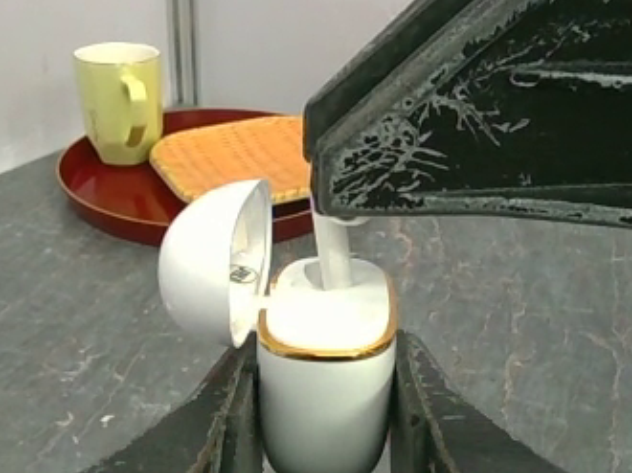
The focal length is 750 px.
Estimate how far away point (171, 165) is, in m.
0.73
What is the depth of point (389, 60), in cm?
13.2
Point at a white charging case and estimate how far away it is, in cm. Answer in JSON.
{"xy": [322, 341], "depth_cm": 11.3}
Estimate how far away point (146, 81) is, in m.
0.73
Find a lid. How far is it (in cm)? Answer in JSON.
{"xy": [217, 246], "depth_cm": 11.4}
